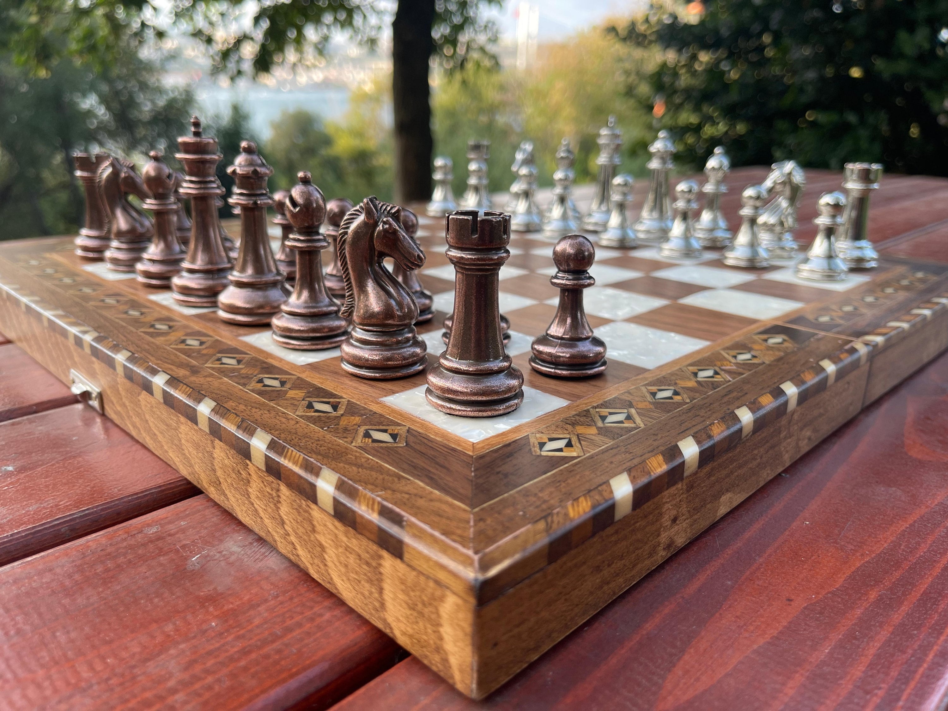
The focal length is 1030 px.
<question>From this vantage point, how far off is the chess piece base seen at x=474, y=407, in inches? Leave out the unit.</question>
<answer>10.6</answer>
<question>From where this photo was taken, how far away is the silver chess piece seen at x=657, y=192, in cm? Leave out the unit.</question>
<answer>52.6</answer>
